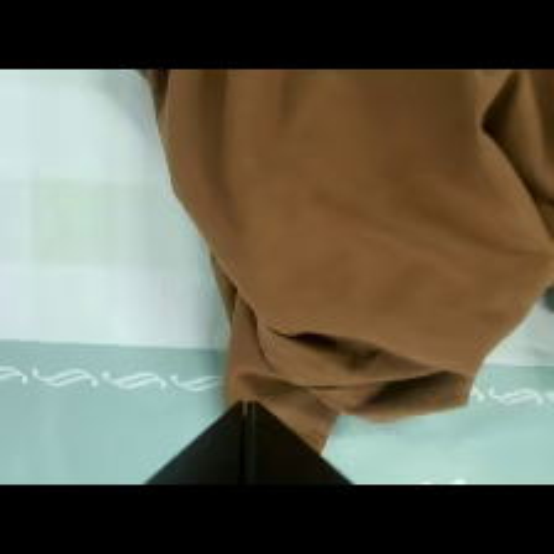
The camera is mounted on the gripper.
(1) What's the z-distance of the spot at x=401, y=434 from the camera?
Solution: About 34.3 cm.
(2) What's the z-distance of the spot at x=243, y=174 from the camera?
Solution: About 26.0 cm.
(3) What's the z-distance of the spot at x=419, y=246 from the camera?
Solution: About 26.8 cm.
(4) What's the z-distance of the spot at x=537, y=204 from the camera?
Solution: About 29.1 cm.
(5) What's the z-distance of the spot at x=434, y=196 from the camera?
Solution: About 26.7 cm.
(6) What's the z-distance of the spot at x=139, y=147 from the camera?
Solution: About 27.6 cm.
